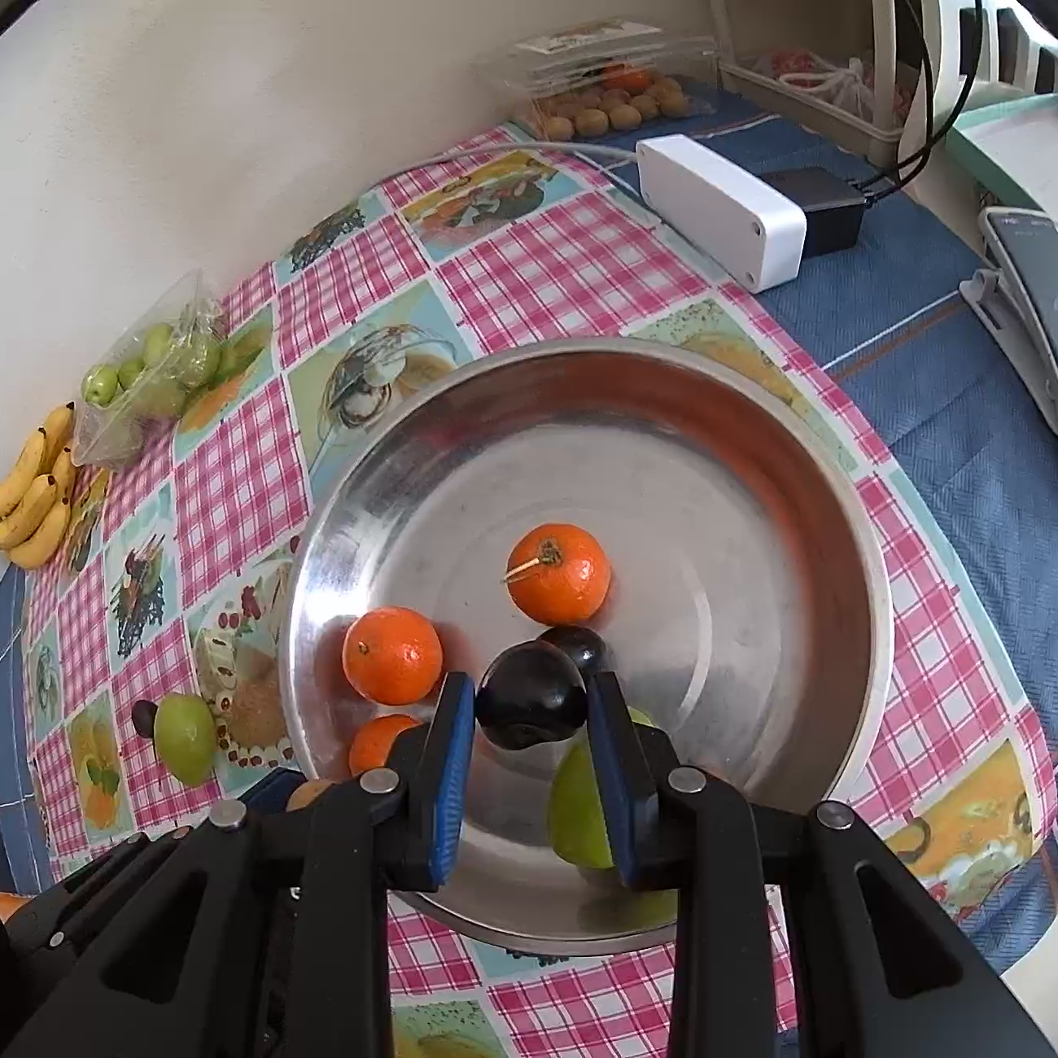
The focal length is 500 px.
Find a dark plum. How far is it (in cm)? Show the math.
Location: (532, 706)
Edge pixels: (518, 644), (539, 744)
Apparent span = sqrt((539 - 518)^2 + (744 - 644)^2) = 102 px
True span ≈ 2.6 cm
Distance from the camera = focal length * true span / apparent span = 500 * 2.6 / 102 = 12.7 cm
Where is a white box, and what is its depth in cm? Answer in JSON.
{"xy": [723, 208], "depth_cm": 18.3}
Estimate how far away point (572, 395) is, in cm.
20.2
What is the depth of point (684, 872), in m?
0.06
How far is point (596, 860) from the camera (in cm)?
13.7
